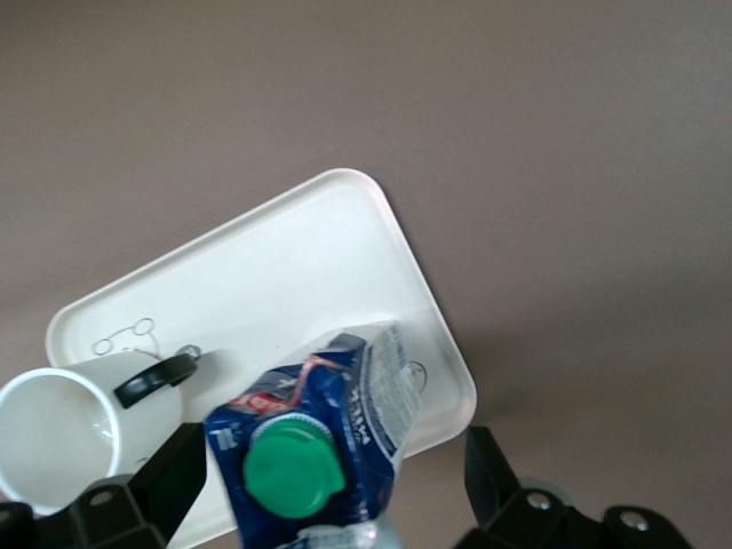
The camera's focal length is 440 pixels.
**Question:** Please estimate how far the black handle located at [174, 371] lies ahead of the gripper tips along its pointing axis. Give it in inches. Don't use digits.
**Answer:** six inches

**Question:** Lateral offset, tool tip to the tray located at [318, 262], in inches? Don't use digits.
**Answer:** left one inch

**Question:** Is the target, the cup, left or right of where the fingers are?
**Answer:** left

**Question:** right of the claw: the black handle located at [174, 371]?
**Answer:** nope

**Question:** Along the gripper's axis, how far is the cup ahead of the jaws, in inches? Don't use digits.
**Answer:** eight inches

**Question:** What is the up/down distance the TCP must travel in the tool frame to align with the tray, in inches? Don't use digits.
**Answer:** up two inches

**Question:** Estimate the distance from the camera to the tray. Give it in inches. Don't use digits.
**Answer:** fourteen inches

